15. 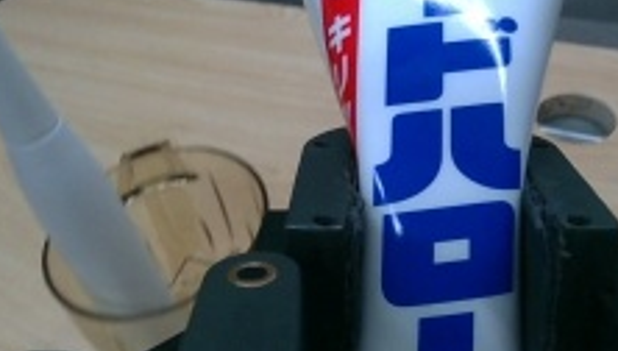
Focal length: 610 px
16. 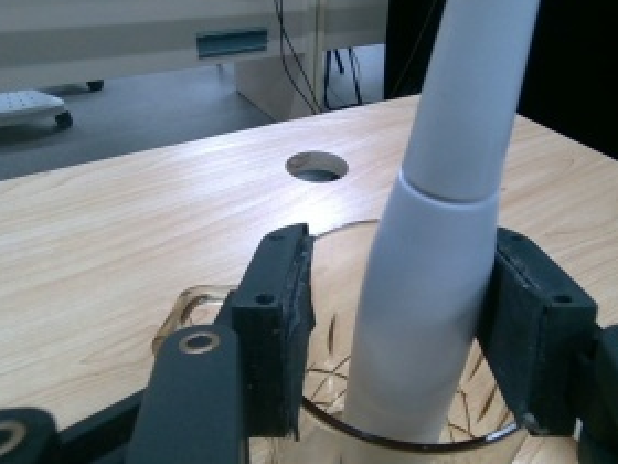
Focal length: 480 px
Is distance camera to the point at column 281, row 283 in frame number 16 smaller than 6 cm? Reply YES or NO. NO
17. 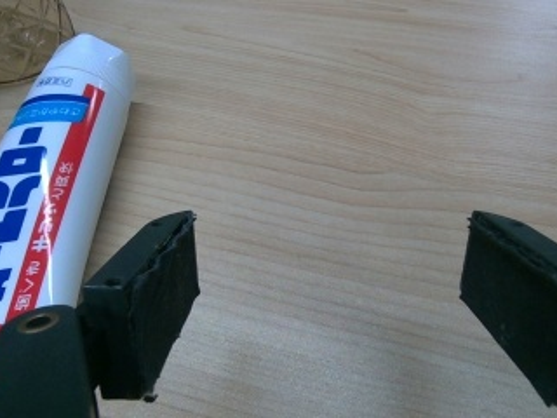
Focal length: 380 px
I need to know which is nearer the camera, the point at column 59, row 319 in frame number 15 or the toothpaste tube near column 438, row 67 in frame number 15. toothpaste tube near column 438, row 67 in frame number 15
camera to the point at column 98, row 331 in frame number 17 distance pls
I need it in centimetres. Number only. 7
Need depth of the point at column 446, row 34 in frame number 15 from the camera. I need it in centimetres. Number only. 8
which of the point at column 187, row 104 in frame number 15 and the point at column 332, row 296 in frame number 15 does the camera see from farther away point at column 187, row 104 in frame number 15
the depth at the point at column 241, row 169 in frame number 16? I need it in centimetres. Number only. 37
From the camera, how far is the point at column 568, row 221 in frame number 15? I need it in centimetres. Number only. 7
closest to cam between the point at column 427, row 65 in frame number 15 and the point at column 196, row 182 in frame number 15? point at column 427, row 65 in frame number 15
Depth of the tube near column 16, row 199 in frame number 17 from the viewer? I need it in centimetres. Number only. 14
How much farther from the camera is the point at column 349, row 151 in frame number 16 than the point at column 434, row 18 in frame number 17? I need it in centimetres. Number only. 16
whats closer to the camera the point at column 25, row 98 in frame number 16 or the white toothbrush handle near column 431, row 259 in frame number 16 white toothbrush handle near column 431, row 259 in frame number 16
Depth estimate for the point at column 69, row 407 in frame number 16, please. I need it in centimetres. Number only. 21
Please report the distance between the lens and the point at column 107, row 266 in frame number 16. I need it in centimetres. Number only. 28
